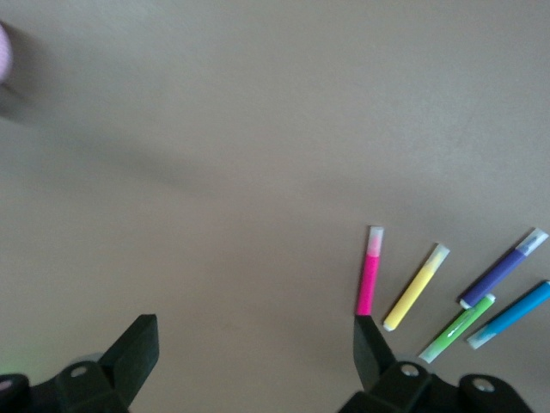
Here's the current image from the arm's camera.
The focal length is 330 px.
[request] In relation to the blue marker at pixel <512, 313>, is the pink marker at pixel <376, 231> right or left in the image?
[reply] left
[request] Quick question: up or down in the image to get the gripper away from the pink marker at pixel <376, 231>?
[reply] down
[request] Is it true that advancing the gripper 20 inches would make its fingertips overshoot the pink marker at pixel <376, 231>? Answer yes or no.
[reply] yes
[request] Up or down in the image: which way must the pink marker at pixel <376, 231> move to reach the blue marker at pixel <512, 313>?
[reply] down
